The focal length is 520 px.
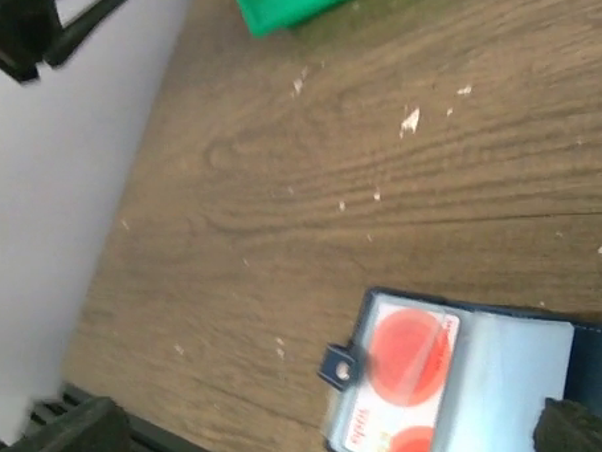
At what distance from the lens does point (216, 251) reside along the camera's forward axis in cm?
49.3

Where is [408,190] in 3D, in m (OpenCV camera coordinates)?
(0.071, -0.024, 0.342)

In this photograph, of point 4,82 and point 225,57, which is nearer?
point 225,57

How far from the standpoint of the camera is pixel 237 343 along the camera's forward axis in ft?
1.364

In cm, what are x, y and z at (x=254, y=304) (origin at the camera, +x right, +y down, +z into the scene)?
(-3.7, 6.3, 41.9)

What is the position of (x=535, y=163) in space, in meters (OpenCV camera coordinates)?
(0.129, -0.034, 0.280)

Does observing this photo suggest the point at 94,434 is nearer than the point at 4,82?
Yes

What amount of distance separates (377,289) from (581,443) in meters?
0.252

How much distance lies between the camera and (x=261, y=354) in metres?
0.389

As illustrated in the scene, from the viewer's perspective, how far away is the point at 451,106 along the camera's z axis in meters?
0.340

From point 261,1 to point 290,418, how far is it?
387 mm

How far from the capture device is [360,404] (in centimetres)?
29.1

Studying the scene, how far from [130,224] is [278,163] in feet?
0.948

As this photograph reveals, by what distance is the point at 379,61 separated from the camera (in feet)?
1.365

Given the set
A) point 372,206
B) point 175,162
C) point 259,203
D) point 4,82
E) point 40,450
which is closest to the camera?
point 40,450

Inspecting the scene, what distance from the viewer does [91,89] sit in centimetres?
77.7

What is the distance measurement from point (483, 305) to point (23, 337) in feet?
2.111

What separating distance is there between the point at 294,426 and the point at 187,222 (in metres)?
0.284

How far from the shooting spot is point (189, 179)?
1.936ft

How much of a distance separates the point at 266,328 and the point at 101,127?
1.711 ft

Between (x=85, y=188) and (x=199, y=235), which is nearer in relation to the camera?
(x=199, y=235)

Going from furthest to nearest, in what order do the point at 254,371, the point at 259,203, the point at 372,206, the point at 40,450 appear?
1. the point at 259,203
2. the point at 254,371
3. the point at 372,206
4. the point at 40,450

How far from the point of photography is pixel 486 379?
0.794ft
